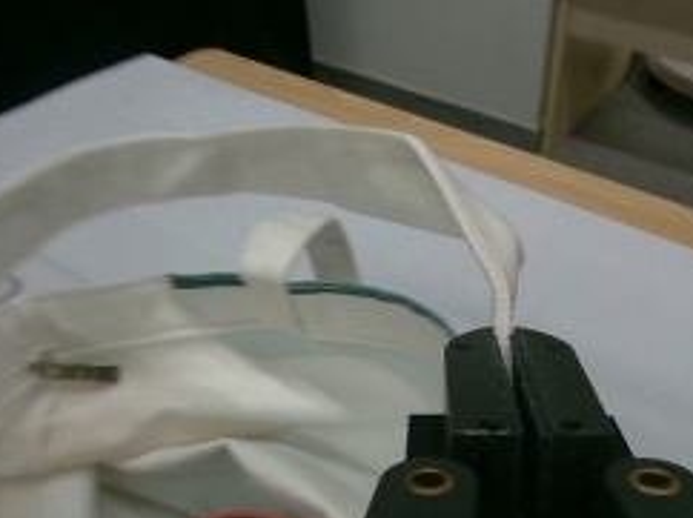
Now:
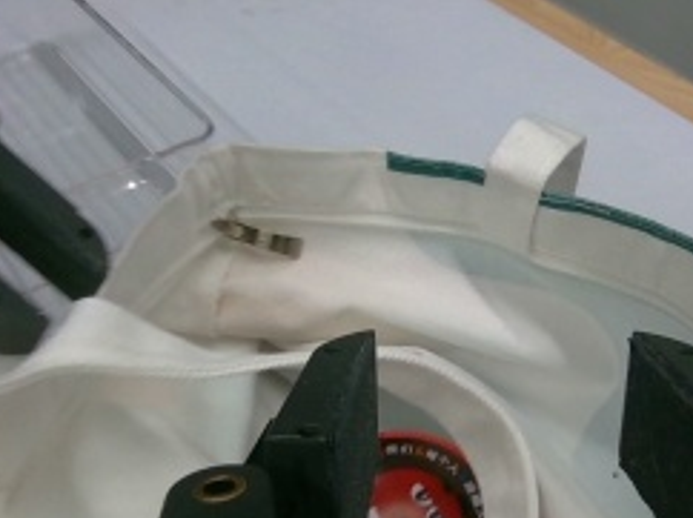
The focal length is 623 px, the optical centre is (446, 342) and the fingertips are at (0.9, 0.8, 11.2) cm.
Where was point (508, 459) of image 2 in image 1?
[314, 514]
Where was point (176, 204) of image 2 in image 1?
out of view
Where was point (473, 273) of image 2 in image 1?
[272, 357]
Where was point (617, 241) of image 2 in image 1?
[356, 309]
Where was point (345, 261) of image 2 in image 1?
[158, 374]
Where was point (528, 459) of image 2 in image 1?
[336, 506]
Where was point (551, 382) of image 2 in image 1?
[350, 434]
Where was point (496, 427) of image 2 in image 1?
[306, 487]
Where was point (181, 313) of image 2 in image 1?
[9, 456]
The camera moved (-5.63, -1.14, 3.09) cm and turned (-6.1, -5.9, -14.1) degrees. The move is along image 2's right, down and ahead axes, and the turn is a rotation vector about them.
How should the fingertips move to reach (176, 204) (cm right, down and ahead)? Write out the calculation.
In image 1: out of view, so can't triangulate
Depth ≈ 22.8 cm
Right of the camera = (x - centre x) × depth / focal length = (176 - 446) × 22.8 / 623 = -9.9 cm
Down from the camera = (y - centre y) × depth / focal length = (204 - 342) × 22.8 / 623 = -5.1 cm
From the fingertips = (right, down, depth) - fingertips = (-9.9, -5.1, 22.8) - (0.9, 0.8, 11.2) = (-10.8, -5.9, 11.6) cm
Between the fingers? no
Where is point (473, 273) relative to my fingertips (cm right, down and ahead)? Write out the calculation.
In image 1: (272, 357)
Lens distortion: small
Corrected for the turn = (272, 357) rotated by (6.1, 5.9, 14.1) degrees = (348, 257)
Parallax in x = 348 - 473 = -125 px
Pixels from centre = 348 - 446 = -98 px
Depth = (focal length × move right - pixels from centre × move ahead) / parallax = (623 × (-5.63) - (-98) × 3.09) / (-125) = (-3507.49 - (-302.82)) / (-125) = -3204.67 / (-125) = 25.6 cm
Right of the camera = (x - centre x) × depth / focal length = (473 - 446) × 25.6 / 623 = 1.1 cm
Down from the camera = (y - centre y) × depth / focal length = (273 - 342) × 25.6 / 623 = -2.8 cm
From the fingertips = (right, down, depth) - fingertips = (1.1, -2.8, 25.6) - (0.9, 0.8, 11.2) = (0.2, -3.6, 14.4) cm
Between the fingers? no
